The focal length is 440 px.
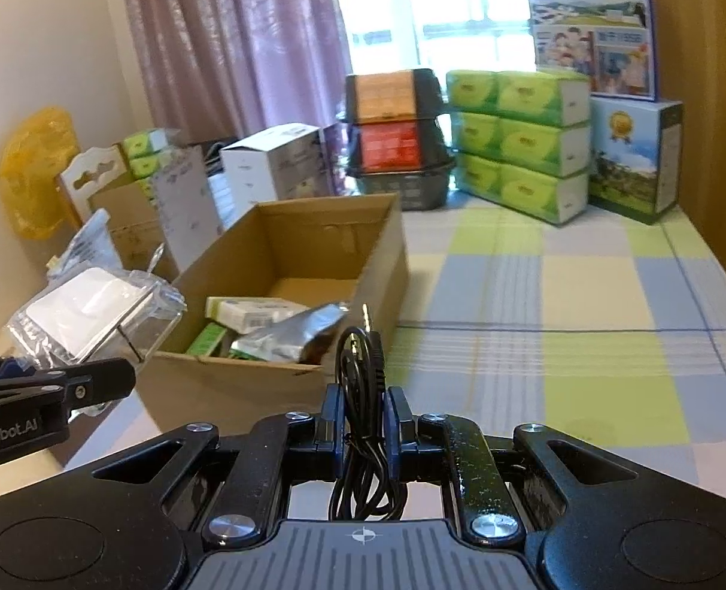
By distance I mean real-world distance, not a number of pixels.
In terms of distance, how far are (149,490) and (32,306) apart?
18.6 cm

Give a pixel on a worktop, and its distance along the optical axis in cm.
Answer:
(592,295), 53.3 cm

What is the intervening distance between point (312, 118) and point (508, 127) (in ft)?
4.046

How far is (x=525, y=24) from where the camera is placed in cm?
148.4

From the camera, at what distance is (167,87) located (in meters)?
1.804

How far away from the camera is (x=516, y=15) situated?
58.09 inches

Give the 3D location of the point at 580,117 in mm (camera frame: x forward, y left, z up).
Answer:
(617, -349, 284)

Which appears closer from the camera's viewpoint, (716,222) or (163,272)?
(716,222)

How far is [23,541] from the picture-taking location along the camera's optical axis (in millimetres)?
42

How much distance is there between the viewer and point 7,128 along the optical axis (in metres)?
1.232

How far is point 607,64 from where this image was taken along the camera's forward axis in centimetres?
59.8

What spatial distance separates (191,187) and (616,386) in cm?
142.8

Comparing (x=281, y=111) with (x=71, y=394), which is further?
(x=281, y=111)

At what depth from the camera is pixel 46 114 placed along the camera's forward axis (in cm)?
128.1

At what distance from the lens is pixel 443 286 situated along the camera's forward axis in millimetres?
608

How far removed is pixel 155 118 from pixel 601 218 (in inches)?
76.74

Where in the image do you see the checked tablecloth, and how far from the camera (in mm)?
[604, 324], 483 mm

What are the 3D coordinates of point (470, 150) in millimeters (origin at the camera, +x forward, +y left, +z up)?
(799, -203, 272)

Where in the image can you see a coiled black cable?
(361, 372)

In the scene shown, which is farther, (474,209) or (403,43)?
(403,43)
